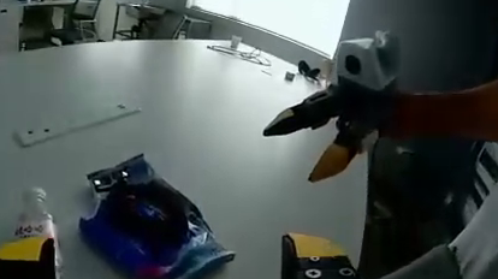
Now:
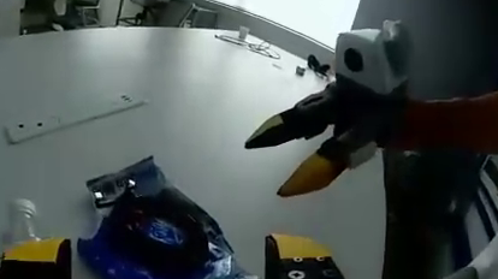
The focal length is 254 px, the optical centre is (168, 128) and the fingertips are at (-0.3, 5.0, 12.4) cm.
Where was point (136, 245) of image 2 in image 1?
[128, 222]
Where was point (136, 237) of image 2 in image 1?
[128, 216]
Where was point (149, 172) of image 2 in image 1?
[140, 167]
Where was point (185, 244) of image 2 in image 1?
[168, 222]
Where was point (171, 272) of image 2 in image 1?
[156, 243]
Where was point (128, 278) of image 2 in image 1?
[120, 247]
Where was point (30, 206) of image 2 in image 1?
[42, 192]
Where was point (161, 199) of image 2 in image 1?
[150, 187]
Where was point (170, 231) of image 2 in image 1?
[156, 212]
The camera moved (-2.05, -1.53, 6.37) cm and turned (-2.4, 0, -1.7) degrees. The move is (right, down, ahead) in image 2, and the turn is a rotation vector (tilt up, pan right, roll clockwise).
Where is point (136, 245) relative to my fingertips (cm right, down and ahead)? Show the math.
Match in image 1: (128, 222)
Lens distortion: too large to triangulate
Depth ≈ 21.9 cm
Right of the camera ≈ -3.0 cm
Down from the camera ≈ 11.1 cm
From the fingertips = (right, down, depth) - fingertips = (-3.0, 11.1, 21.9) - (-0.3, 5.0, 12.4) = (-2.7, 6.1, 9.5) cm
Between the fingers? no
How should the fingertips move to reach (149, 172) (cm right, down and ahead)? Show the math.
Match in image 1: (140, 167)
Lens distortion: small
With the camera's turn undone = (140, 167) rotated by (2.4, 0, 1.7) degrees = (139, 155)
Parallax in y = 155 - 172 = -17 px
Pixels from centre = 155 - 128 = 27 px
Depth = (focal length * move down - pixels from centre * move ahead) / parallax = (254 * (-1.53) - 27 * 6.37) / (-17) = (-388.62 - 171.99) / (-17) = -560.61 / (-17) = 33.0 cm
Right of the camera ≈ -2.5 cm
Down from the camera ≈ 5.9 cm
From the fingertips = (right, down, depth) - fingertips = (-2.5, 5.9, 33.0) - (-0.3, 5.0, 12.4) = (-2.2, 0.9, 20.6) cm
Between the fingers? no
